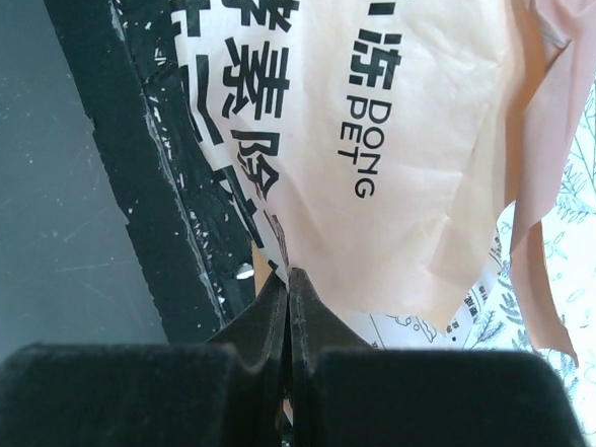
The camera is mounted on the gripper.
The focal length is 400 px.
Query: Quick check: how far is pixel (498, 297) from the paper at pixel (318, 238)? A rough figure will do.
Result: 18 centimetres
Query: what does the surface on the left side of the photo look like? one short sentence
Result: It's a plain grey surface with a worn black strip running along it.
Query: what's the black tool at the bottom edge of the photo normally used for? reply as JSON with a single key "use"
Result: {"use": "grasping and holding objects"}
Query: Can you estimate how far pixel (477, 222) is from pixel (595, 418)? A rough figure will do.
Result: 23 centimetres
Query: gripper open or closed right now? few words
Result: closed, fingertips together
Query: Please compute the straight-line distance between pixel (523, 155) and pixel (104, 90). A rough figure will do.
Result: 31 centimetres
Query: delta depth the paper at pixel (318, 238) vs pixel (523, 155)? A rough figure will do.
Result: 3 centimetres
